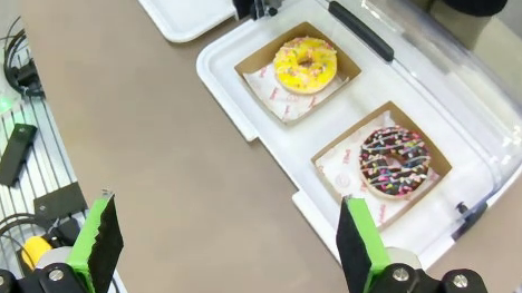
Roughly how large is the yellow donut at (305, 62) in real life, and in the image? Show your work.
Physical size ≈ 9.3 cm
Opposite edges: (273, 65), (336, 65)
Apparent size = 336 - 273 = 63 px
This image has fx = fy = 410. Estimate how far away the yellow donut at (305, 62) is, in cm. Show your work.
Distance from the camera = focal length * physical size / apparent size = 410 * 9.3 / 63 = 60.5 cm
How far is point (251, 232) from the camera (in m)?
0.51
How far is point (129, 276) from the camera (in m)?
0.51
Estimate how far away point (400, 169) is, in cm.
45.9
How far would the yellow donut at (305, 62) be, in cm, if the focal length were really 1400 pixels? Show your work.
Distance from the camera = focal length * physical size / apparent size = 1400 * 9.3 / 63 = 206.7 cm
